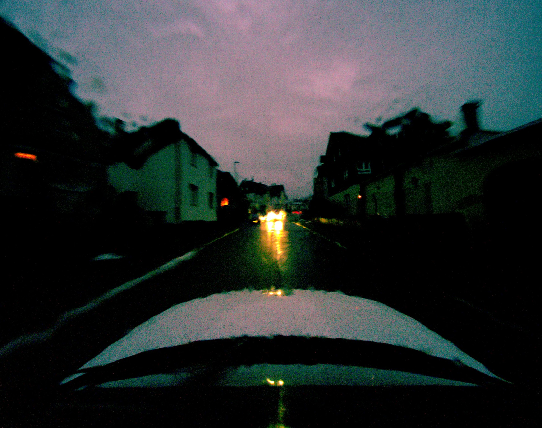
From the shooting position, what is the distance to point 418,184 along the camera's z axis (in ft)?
32.9

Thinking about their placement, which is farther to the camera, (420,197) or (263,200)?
(263,200)

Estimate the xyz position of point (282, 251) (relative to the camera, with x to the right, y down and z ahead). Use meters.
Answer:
(0.29, 1.51, 8.06)

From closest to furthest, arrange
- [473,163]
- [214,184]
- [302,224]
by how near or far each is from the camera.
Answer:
[473,163]
[214,184]
[302,224]

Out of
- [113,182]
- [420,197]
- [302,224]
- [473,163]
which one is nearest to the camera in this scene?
[473,163]

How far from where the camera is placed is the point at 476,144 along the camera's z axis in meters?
6.55

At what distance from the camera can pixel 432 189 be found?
30.1 feet

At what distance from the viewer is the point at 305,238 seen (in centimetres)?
1184

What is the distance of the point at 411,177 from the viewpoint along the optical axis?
10556mm

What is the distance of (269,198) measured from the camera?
67064 mm

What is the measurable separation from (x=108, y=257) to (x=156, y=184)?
6.45 meters

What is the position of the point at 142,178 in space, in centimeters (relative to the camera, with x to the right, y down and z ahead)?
(-828, -212, 1271)

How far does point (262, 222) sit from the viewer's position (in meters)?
27.5

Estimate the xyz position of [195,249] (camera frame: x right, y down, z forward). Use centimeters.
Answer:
(-328, 152, 842)

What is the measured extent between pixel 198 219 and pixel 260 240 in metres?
5.00

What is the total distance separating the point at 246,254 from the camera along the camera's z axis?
7491 mm

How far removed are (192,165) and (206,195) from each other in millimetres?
2851

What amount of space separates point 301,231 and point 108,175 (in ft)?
41.5

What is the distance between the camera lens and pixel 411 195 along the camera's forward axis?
34.8 feet

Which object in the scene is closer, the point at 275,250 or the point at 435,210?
the point at 275,250

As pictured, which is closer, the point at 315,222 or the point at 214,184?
the point at 214,184

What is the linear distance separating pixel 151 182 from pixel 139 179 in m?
1.09

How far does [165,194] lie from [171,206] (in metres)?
0.80
